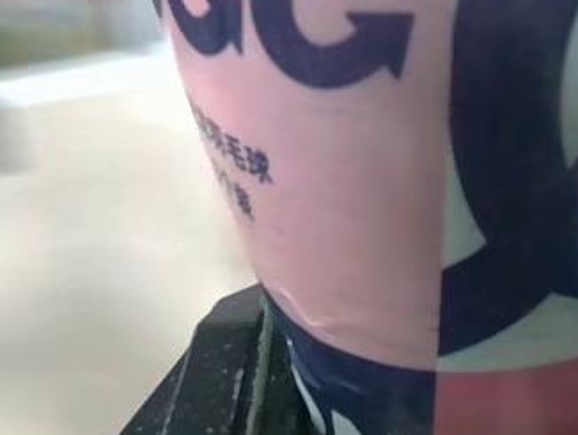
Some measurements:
**What is the distance between point (245, 366) and point (194, 409), measured point to point? Give it in m. Leave out the unit.**
0.007

**What is the distance between point (500, 27) and point (357, 411), measured point to point? Give it in m. Leave out the unit.**
0.034

**What is the distance between point (575, 430) and point (350, 300), measured point to point? Give it in m. Leave out the unit.**
0.023

